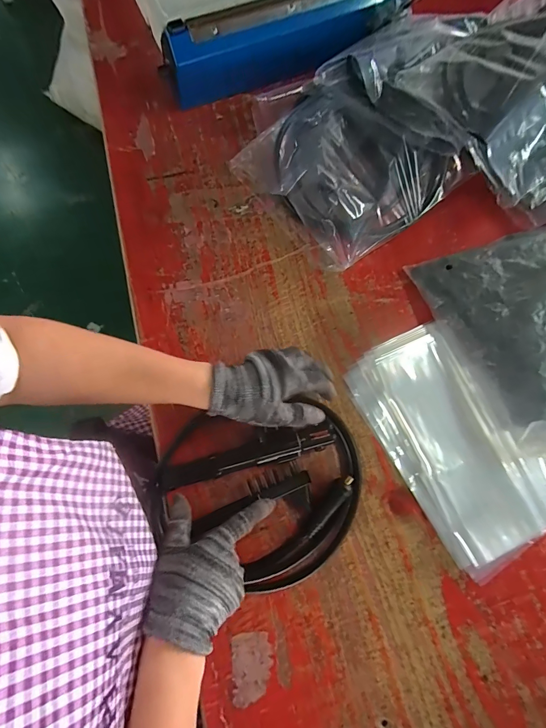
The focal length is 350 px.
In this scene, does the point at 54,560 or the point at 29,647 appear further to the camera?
the point at 54,560

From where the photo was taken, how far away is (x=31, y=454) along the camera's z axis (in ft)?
0.782

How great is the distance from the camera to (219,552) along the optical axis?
32.0 cm

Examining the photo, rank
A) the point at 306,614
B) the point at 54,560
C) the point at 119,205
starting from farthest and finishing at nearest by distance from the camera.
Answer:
the point at 119,205 → the point at 306,614 → the point at 54,560

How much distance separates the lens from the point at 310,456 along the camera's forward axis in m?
0.428

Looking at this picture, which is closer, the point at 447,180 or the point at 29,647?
the point at 29,647

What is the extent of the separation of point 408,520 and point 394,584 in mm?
71

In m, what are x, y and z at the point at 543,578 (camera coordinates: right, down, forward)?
(0.311, 0.246, 0.403)

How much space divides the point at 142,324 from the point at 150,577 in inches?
11.31

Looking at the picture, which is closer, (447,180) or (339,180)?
(339,180)

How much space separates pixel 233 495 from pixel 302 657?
0.182m

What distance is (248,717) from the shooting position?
361 millimetres

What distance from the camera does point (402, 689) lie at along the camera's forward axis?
37.1 centimetres

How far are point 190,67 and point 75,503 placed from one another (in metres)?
0.594

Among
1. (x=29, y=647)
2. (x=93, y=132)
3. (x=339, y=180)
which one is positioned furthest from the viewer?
(x=93, y=132)

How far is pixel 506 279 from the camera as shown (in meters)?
0.445

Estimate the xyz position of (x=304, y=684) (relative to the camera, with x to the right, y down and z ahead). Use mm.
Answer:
(34, 337, 370)

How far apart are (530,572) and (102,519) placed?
46.5cm

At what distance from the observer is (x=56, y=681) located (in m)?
0.195

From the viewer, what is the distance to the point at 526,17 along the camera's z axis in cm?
51.8

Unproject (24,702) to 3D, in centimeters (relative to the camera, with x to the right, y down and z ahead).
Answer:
(-12.6, 17.1, 17.8)

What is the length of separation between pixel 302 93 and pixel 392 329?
1.269ft

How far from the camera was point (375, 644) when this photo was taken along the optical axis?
14.97 inches
